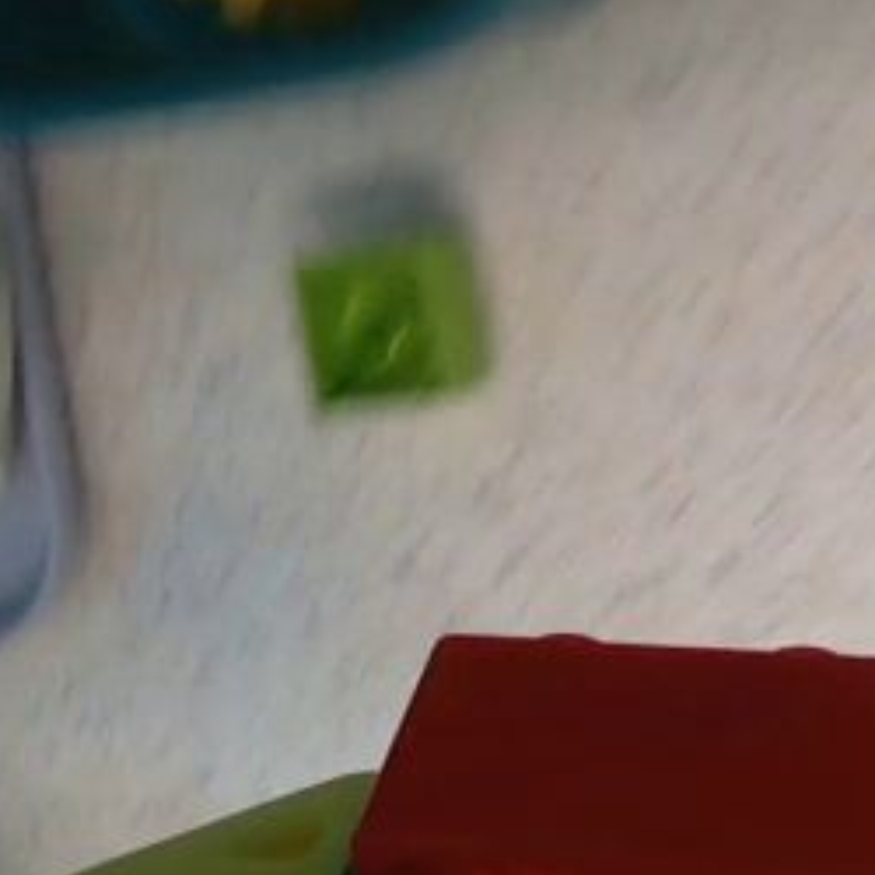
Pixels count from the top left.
Check whether the green brick seen at x=397, y=316 measures more than 0.6 in from side to side. Reply YES or NO. Answer: YES
